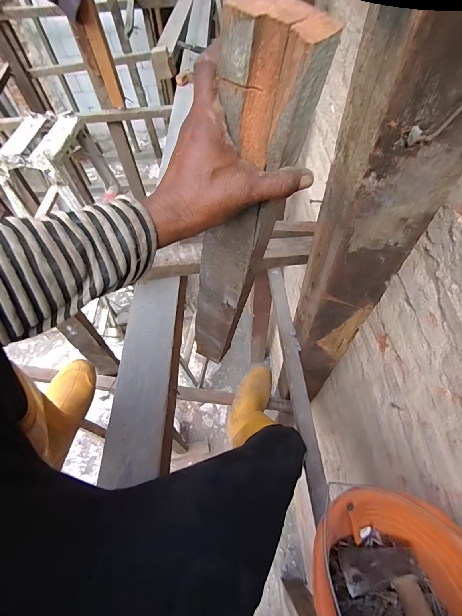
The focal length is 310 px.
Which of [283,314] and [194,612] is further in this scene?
[283,314]

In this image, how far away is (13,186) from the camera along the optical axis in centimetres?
103.1

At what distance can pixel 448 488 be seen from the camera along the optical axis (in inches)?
20.48

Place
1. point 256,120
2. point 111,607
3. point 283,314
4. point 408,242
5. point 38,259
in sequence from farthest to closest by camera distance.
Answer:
point 283,314 → point 408,242 → point 111,607 → point 256,120 → point 38,259

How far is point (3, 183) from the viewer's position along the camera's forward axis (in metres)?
1.022

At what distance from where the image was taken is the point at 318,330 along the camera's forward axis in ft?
2.115

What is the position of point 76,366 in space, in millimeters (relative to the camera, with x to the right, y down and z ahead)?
(-344, 129, 693)

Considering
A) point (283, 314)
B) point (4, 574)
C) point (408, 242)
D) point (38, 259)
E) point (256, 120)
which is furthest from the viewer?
point (283, 314)

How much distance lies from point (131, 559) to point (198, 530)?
82 mm

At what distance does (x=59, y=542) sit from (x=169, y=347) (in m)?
0.388

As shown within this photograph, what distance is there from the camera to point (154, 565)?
0.364 metres

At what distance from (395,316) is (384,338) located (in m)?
0.070

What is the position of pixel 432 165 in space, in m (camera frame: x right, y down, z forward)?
(0.210, -0.149, 0.330)

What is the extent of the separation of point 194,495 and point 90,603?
144mm

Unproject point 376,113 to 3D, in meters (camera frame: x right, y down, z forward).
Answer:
(0.133, -0.179, 0.289)

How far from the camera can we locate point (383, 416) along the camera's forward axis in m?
0.723

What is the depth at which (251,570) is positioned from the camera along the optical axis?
0.432m

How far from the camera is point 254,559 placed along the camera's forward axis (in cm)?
44.1

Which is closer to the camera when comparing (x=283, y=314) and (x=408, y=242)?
(x=408, y=242)

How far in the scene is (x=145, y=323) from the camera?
724mm

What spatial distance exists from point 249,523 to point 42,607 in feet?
0.840

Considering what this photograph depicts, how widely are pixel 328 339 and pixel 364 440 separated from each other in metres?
0.348
